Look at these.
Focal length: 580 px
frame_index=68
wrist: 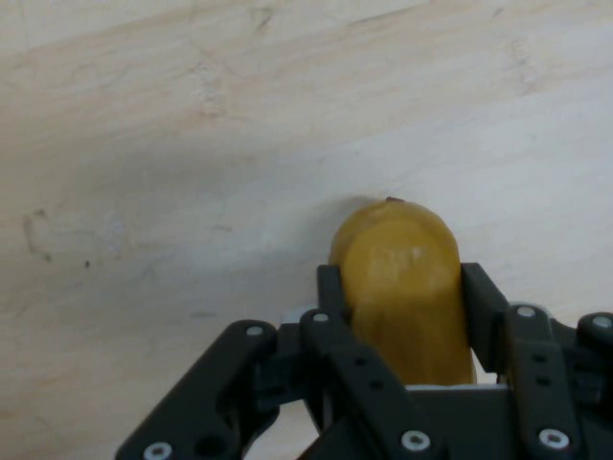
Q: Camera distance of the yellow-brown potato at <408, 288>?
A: Looks like 0.17 meters.
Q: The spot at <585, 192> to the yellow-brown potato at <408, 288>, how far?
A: Looks like 0.08 meters.
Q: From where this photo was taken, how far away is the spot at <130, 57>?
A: It's roughly 0.21 meters from the lens.
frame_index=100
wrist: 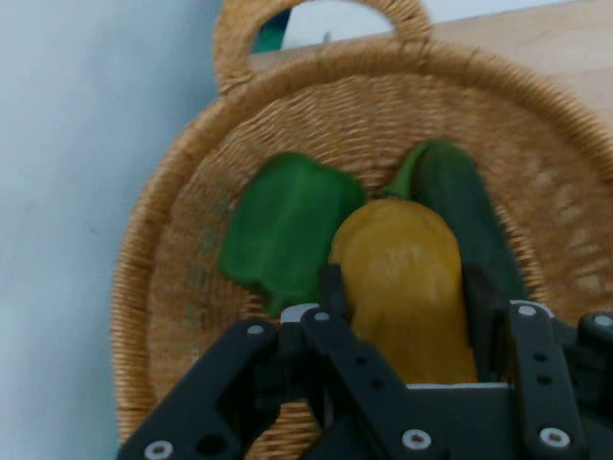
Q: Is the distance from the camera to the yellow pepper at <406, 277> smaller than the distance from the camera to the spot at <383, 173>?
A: yes
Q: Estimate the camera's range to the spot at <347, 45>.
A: Estimated at 0.29 meters.
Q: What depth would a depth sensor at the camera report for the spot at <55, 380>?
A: 0.39 meters, roughly.
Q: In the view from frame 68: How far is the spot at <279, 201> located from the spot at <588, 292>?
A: ~0.11 meters
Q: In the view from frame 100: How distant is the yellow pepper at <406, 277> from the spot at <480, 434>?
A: They're about 0.07 meters apart.
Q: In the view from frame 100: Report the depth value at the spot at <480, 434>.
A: Maybe 0.10 meters.
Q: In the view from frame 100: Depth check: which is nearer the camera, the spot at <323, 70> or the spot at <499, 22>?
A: That would be the spot at <323, 70>.
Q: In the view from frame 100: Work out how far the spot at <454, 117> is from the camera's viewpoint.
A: Maybe 0.31 meters.
